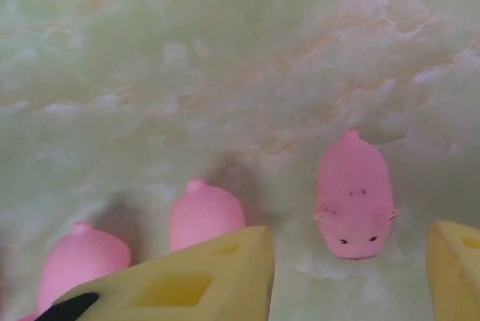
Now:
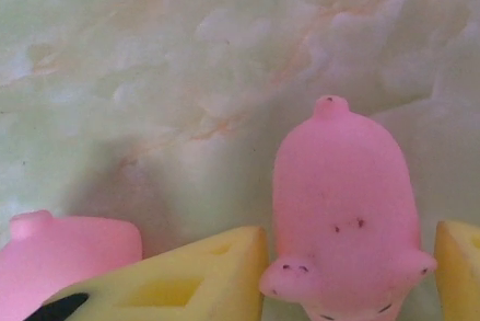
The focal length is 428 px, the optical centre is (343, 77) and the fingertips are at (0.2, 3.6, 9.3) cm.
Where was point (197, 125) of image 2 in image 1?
[273, 146]
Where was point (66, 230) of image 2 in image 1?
[211, 190]
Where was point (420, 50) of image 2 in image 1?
[401, 111]
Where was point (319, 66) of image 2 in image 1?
[344, 117]
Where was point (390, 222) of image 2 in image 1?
[379, 194]
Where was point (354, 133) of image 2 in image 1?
[362, 148]
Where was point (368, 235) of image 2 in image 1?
[367, 198]
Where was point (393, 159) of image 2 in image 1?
[381, 164]
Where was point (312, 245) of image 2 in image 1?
[337, 201]
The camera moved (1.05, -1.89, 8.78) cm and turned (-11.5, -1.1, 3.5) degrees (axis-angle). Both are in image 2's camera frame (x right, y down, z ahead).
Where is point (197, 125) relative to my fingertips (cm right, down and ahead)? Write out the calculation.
Same point in image 1: (273, 146)
Lens distortion: small
With the camera's turn undone = (273, 146) rotated by (11.5, 1.1, -3.5) degrees = (284, 63)
Disparity in x = 284 - 197 = 87 px
Pixels from centre = 284 - 343 = -59 px
Depth = (focal length * move right - pixels from centre * move ahead) / disparity = (428 * 1.05 - (-59) * 8.78) / 87 = (449.4 - (-518.02)) / 87 = 967.42 / 87 = 11.1 cm
Right of the camera = (x - centre x) * depth / focal length = (197 - 343) * 11.1 / 428 = -3.8 cm
Down from the camera = (y - centre y) * depth / focal length = (125 - 77) * 11.1 / 428 = 1.2 cm
Offset = (right, down, depth) - fingertips = (-3.8, 1.2, 11.1) - (0.2, 3.6, 9.3) = (-4.0, -2.4, 1.8) cm
Between the fingers? no
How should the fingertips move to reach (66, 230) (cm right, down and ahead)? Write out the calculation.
Same point in image 1: (211, 190)
Lens distortion: small
With the camera's turn undone = (211, 190) rotated by (11.5, 1.1, -3.5) degrees = (228, 108)
Disparity in x = 228 - 66 = 162 px
Pixels from centre = 228 - 343 = -115 px
Depth = (focal length * move right - pixels from centre * move ahead) / disparity = (428 * 1.05 - (-115) * 8.78) / 162 = (449.4 - (-1009.7)) / 162 = 1459.1 / 162 = 9.0 cm
Right of the camera = (x - centre x) * depth / focal length = (66 - 343) * 9.0 / 428 = -5.8 cm
Down from the camera = (y - centre y) * depth / focal length = (230 - 77) * 9.0 / 428 = 3.2 cm
Offset = (right, down, depth) - fingertips = (-5.8, 3.2, 9.0) - (0.2, 3.6, 9.3) = (-6.0, -0.4, -0.3) cm
Between the fingers? no
